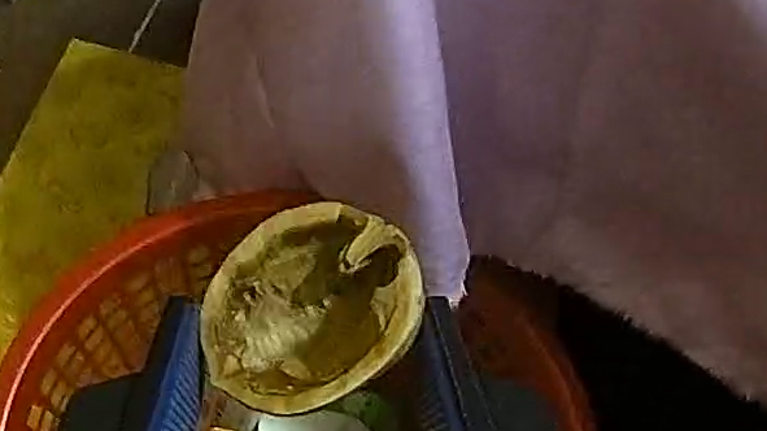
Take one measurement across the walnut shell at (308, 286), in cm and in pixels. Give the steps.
True span ≈ 3.2 cm
Edges: (296, 206), (326, 405)
Span in the image = √((326 − 296)² + (405 − 206)²) = 201 px
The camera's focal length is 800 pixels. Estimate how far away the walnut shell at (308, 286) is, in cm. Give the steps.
Depth = focal length × true span / span in the image = 800 × 3.2 / 201 = 12.7 cm
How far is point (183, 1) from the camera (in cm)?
77.5
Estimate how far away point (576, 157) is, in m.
0.220
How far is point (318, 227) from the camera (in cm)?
12.7
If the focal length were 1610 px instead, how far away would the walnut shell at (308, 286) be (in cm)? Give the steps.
Depth = focal length × true span / span in the image = 1610 × 3.2 / 201 = 25.6 cm
